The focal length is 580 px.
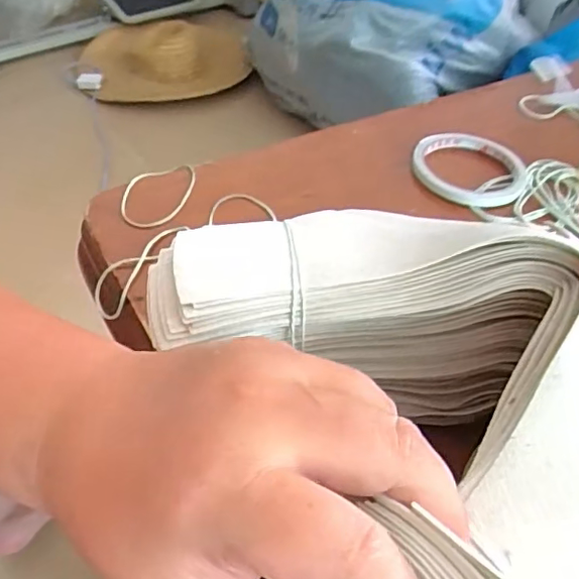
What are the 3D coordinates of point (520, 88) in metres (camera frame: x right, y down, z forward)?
(0.240, -0.209, 0.605)

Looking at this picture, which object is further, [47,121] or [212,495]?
[47,121]

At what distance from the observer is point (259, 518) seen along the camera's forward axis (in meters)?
0.137

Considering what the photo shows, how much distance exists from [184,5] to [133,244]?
54.52 inches

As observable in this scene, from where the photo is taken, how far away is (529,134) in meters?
0.555

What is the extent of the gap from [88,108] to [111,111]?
59 mm

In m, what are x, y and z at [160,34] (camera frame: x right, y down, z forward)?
(-0.312, -0.618, 1.415)

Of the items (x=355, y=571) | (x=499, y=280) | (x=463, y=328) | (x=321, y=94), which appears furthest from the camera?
(x=321, y=94)

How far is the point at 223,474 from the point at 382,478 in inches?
1.67

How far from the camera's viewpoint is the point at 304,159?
1.779ft

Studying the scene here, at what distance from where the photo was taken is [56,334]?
218 millimetres

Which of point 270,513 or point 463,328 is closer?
point 270,513

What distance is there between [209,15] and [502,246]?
1.544 m

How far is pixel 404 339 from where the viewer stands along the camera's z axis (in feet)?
0.920

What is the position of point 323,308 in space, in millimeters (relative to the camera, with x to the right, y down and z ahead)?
(15, 8, 258)

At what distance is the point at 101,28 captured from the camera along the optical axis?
1479mm

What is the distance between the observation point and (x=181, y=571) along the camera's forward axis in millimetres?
154

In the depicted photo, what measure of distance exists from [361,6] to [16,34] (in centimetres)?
97.4

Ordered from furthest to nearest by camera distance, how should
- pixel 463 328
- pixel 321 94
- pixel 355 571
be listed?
pixel 321 94 > pixel 463 328 > pixel 355 571

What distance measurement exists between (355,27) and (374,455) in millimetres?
1032

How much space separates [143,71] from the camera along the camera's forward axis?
52.77 inches

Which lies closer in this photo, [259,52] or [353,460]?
[353,460]

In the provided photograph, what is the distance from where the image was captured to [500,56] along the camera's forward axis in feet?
3.669
